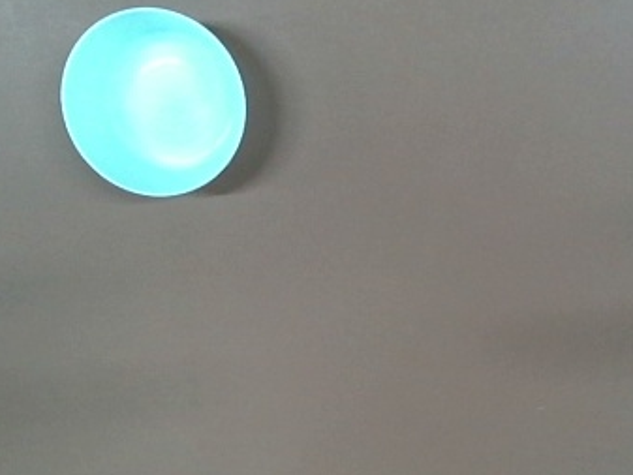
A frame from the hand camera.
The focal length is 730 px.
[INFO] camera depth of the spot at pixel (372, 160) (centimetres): 52.0
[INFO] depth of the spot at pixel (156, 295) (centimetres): 55.9
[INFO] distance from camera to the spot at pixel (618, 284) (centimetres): 51.9
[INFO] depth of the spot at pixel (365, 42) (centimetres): 50.4
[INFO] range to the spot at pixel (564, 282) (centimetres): 52.3
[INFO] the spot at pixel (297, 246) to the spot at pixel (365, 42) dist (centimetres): 15.2
